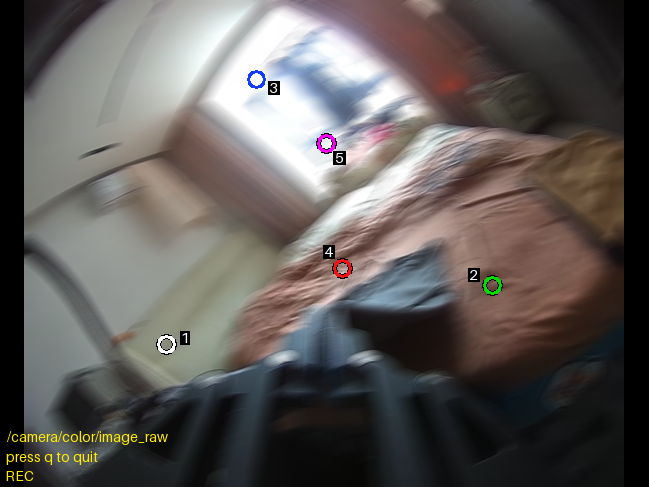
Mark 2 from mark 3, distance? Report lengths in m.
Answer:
2.78
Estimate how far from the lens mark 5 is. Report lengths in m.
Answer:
2.59
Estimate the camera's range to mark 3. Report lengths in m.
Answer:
1.99
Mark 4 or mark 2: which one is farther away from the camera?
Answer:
mark 4
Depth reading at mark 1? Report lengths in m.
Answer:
1.09
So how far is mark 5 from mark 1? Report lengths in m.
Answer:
2.60
